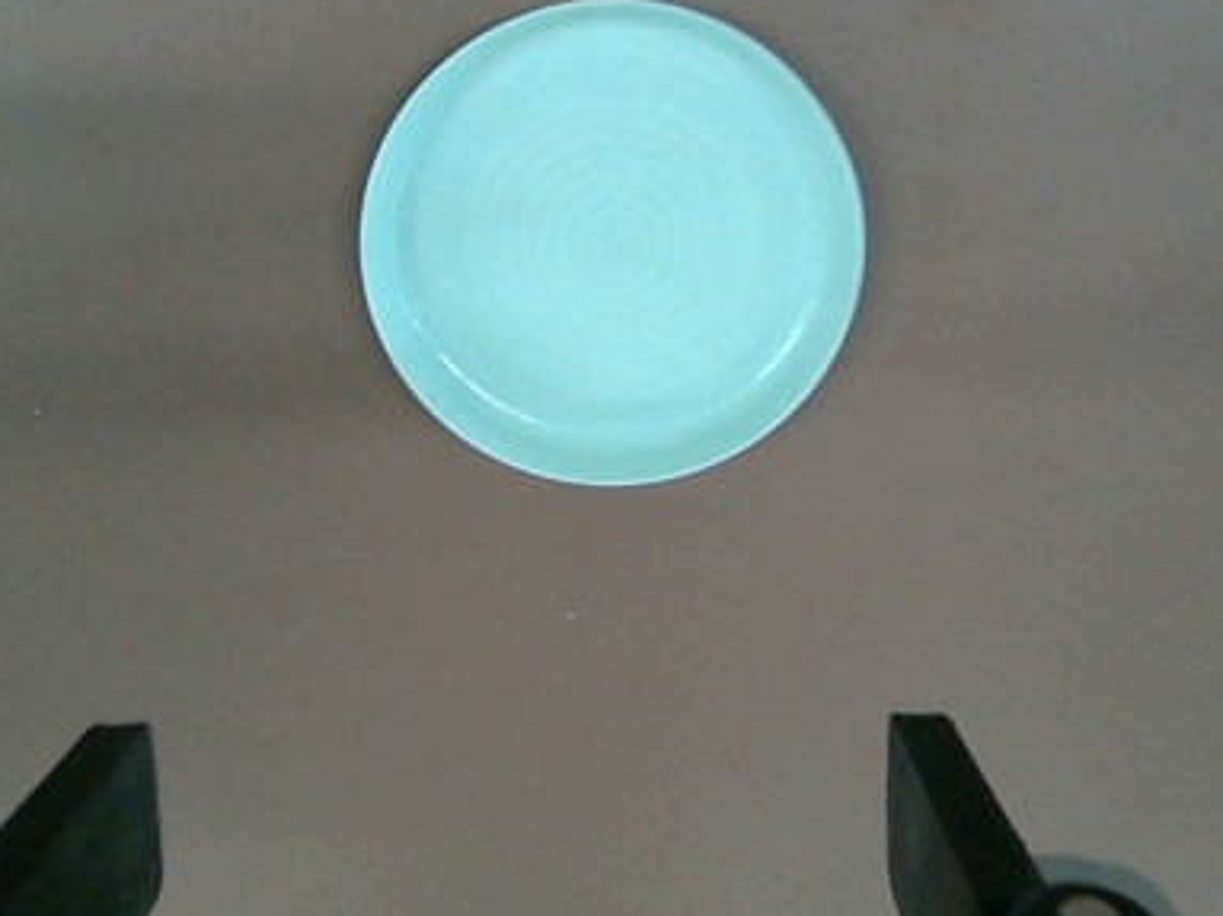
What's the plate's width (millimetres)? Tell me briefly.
Somewhere near 187 mm.
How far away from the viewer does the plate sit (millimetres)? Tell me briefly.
Approximately 467 mm.
